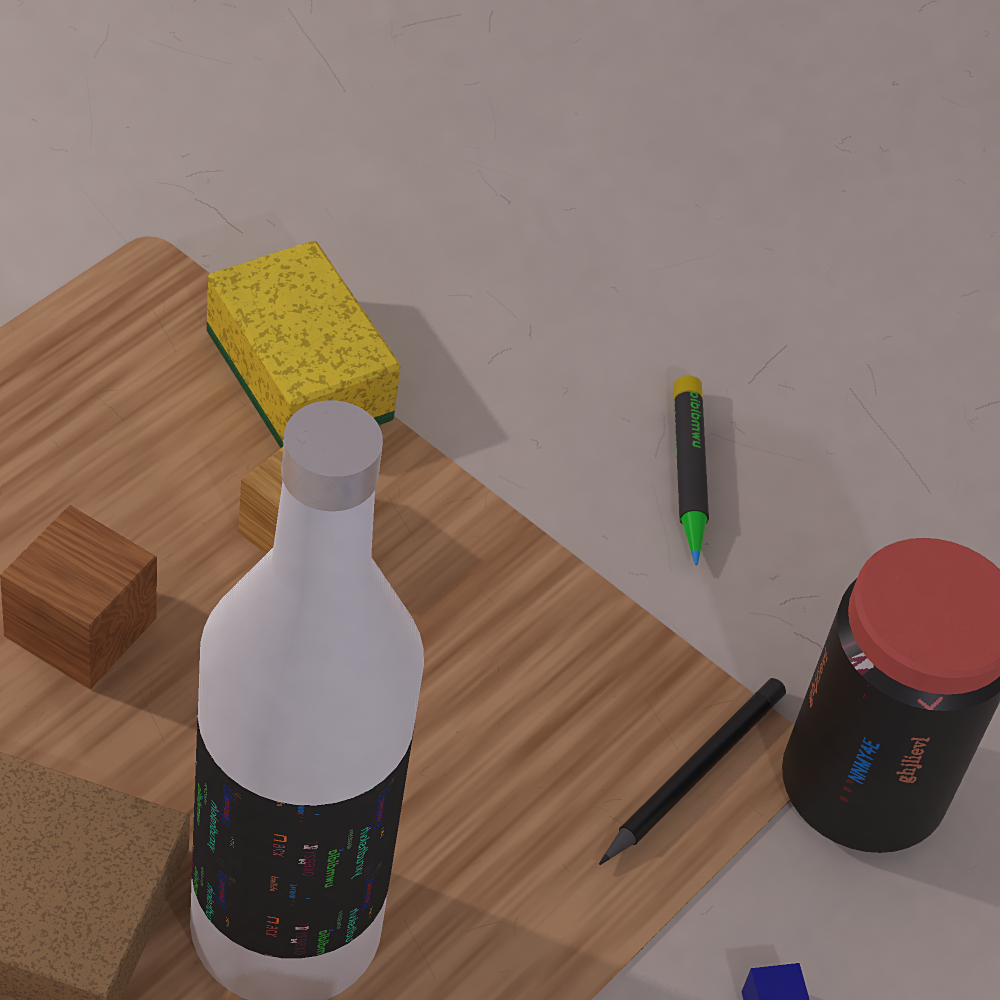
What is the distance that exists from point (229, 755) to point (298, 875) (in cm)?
6.7

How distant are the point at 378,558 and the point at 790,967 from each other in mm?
262

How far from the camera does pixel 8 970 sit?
3.110 feet

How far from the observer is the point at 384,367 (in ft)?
3.717

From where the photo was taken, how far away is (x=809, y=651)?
1113 mm

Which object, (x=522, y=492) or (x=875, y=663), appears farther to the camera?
(x=522, y=492)

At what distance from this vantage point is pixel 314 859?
2.916 ft

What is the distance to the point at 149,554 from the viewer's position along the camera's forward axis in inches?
41.19

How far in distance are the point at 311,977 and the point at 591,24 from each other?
0.602 m

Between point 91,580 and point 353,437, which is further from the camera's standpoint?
point 91,580

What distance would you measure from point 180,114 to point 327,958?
50.0cm

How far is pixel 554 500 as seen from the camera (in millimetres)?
1150

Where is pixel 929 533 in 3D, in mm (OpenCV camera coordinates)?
(198, 15, 1163)

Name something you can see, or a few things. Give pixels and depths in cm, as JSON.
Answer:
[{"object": "jar", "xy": [898, 696], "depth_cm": 96.1}, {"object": "sponge", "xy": [299, 337], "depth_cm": 113.8}]

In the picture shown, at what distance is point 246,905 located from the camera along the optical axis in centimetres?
92.1

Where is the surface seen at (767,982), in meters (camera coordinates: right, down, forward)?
(0.105, 0.189, 0.986)

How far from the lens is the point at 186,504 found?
1.122 m

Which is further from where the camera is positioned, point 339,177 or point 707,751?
point 339,177
